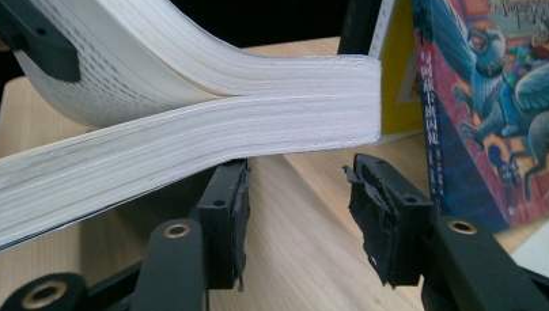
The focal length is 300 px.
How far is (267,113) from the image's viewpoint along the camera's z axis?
0.13 meters

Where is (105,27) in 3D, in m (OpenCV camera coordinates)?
(-0.064, -0.048, 0.111)

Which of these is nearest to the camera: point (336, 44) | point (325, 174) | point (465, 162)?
point (465, 162)

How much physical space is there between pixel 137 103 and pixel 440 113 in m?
0.20

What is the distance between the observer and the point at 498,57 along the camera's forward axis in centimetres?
23.5

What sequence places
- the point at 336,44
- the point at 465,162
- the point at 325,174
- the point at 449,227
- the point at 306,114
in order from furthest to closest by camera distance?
the point at 336,44, the point at 325,174, the point at 465,162, the point at 306,114, the point at 449,227

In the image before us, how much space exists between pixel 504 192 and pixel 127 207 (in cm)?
31.0

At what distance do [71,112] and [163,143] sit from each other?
0.07 metres

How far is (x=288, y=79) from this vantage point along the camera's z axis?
134mm

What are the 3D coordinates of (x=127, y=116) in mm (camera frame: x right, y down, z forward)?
(-68, -18, 136)

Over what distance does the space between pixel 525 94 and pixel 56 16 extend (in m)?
0.32

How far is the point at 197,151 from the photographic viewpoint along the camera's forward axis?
0.11 meters

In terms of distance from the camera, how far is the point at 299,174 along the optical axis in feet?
0.94

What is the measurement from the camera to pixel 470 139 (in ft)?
0.74

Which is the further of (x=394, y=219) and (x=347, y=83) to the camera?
(x=347, y=83)

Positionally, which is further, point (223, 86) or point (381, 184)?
point (223, 86)

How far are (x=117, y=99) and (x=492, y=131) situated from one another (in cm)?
26.7

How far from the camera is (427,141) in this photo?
22.6cm

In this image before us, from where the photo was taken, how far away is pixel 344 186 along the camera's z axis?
10.98 inches

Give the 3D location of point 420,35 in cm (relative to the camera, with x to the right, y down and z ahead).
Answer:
(10.7, -8.8, 21.5)

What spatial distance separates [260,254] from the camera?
0.22 metres

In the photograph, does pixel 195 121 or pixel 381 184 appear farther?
pixel 195 121
